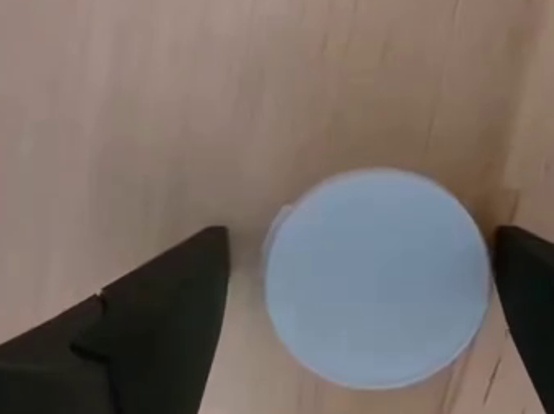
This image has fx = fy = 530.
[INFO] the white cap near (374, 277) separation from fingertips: 0.8 in
